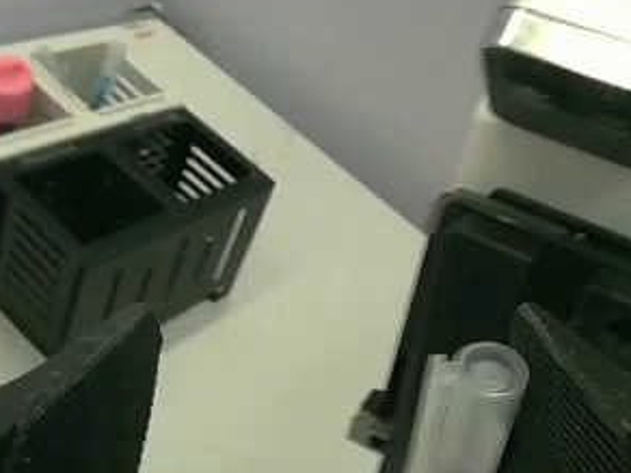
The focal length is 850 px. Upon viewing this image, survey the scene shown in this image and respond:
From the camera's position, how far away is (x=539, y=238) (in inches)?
7.63

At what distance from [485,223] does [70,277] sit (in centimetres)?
40.7

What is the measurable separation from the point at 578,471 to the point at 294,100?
968mm

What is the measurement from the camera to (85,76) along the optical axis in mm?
733

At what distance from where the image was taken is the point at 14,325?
0.645 m

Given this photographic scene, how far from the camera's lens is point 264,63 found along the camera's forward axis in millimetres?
1056

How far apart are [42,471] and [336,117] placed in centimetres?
93.2

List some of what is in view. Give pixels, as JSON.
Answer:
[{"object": "clear cap", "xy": [457, 420]}]

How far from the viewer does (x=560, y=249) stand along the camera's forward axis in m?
0.193

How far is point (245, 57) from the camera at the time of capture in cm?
107.2

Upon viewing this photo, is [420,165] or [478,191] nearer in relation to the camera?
[478,191]

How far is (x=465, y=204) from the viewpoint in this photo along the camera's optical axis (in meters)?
0.201

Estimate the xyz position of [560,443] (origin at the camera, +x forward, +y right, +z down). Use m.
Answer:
(0.107, 0.032, 0.027)

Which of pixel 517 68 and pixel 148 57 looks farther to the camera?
pixel 148 57

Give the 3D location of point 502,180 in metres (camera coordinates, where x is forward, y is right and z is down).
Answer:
(0.208, 0.047, -0.014)

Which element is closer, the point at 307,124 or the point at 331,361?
the point at 331,361

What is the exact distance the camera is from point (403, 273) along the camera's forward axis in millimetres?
863

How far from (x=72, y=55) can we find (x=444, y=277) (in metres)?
0.585
